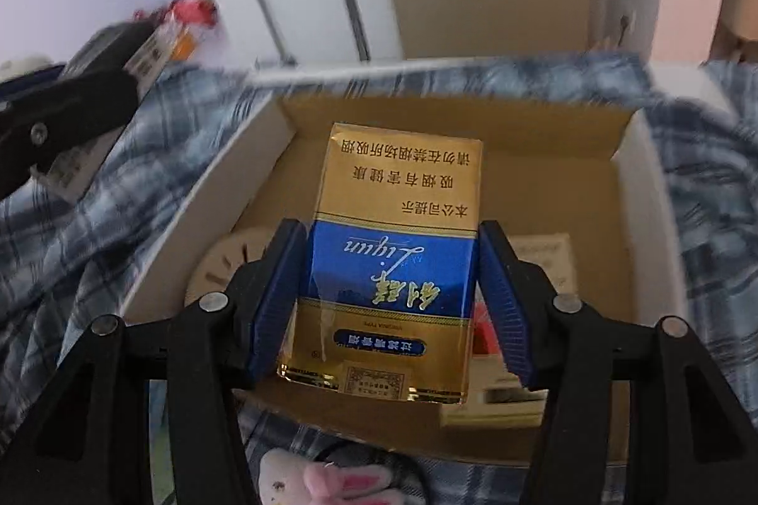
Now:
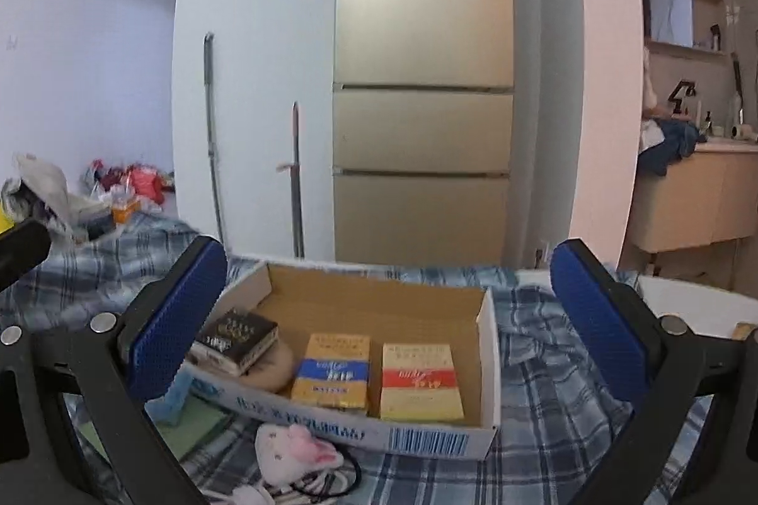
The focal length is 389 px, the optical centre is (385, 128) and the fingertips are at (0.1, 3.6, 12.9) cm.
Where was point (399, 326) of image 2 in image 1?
[491, 171]
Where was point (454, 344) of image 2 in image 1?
[576, 220]
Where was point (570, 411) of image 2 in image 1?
[749, 352]
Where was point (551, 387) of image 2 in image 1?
[727, 304]
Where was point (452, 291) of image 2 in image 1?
[571, 106]
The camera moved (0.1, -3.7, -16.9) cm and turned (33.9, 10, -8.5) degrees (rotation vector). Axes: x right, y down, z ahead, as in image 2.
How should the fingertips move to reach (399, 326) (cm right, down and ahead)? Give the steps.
In image 1: (491, 171)
Lens distortion: too large to triangulate
Depth by eye: about 34.6 cm
Right of the camera: about 1.4 cm
Down from the camera: about 19.4 cm
From the fingertips = (right, down, depth) - fingertips = (1.4, 19.4, 34.6) - (0.1, 3.6, 12.9) = (1.3, 15.8, 21.7) cm
Would the fingertips close on that exact spot? no
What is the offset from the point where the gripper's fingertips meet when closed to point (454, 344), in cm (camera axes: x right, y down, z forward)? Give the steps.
In image 1: (576, 220)
Lens distortion: too large to triangulate
Depth by eye: about 31.7 cm
Right of the camera: about 6.5 cm
Down from the camera: about 20.1 cm
From the fingertips = (right, down, depth) - fingertips = (6.5, 20.1, 31.7) - (0.1, 3.6, 12.9) = (6.4, 16.5, 18.8) cm
Would the fingertips close on that exact spot? no
